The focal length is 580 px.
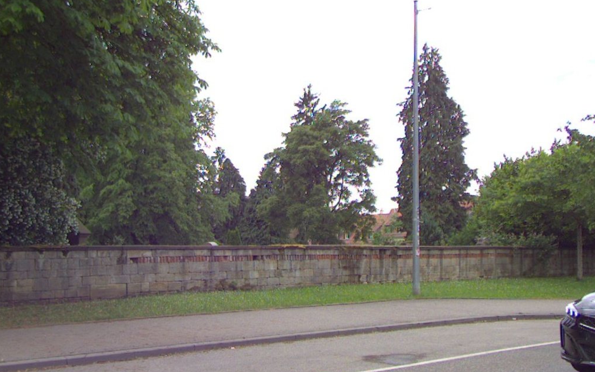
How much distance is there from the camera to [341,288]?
16.7 metres

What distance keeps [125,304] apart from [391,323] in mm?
5568

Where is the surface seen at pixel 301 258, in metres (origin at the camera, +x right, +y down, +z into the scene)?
(0.09, 2.21, 18.50)

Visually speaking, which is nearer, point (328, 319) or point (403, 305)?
point (328, 319)

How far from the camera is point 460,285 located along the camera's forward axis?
737 inches

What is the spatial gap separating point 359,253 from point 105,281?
9.32 metres

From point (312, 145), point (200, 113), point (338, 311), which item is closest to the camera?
point (338, 311)

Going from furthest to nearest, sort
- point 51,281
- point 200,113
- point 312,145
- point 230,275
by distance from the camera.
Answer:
point 312,145 → point 200,113 → point 230,275 → point 51,281

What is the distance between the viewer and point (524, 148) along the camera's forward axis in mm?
32842

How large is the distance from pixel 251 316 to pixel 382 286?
24.1ft

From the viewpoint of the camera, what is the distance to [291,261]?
18.2m

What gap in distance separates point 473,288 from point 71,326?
1258cm

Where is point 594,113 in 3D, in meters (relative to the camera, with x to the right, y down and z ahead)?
(9.47, -2.20, 20.21)

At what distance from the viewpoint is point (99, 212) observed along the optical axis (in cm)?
3299

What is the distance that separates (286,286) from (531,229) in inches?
629

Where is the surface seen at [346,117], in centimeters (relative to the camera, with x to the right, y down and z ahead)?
(440, -605, 5531)

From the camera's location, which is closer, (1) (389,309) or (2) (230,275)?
(1) (389,309)

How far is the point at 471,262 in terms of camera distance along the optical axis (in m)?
24.5

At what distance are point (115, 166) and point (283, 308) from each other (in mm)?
25338

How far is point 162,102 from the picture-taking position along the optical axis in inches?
545

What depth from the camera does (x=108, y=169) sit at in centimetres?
3527

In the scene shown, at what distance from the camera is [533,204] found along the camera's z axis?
2571 centimetres

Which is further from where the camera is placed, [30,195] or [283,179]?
[283,179]
